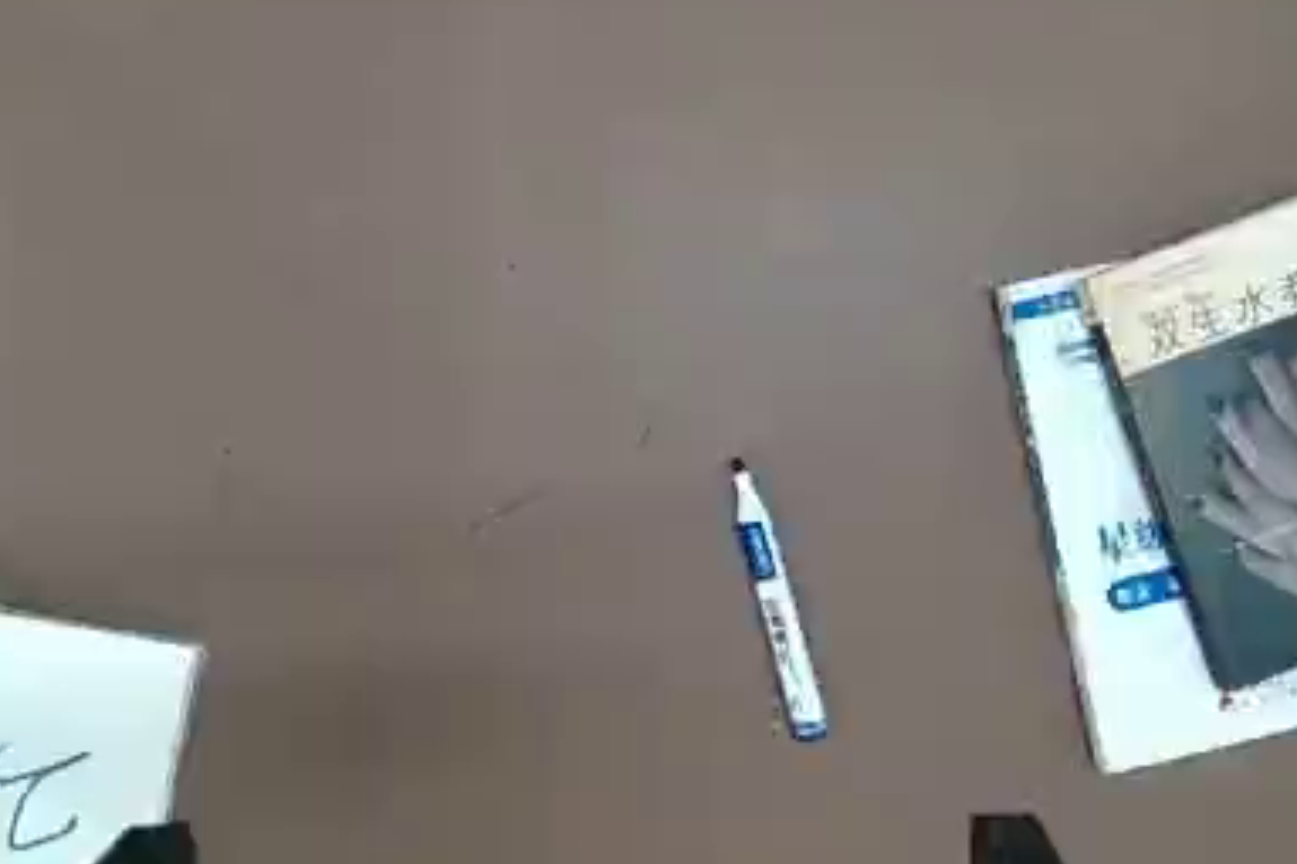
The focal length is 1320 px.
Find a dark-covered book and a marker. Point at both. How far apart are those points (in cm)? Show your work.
Dark-covered book: pixel (1285, 350), depth ≈ 61.0 cm
Marker: pixel (756, 537), depth ≈ 61.3 cm
Gap in the image plane ≈ 26.2 cm
Depth gap = 61.3 − 61.0 = 0.3 cm
Distance = √(gap in the image plane² + depth gap²) = √(26.2² + 0.3²) = 26.2 cm
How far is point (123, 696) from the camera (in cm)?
59.3
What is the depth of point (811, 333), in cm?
62.4
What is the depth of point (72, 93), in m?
0.599
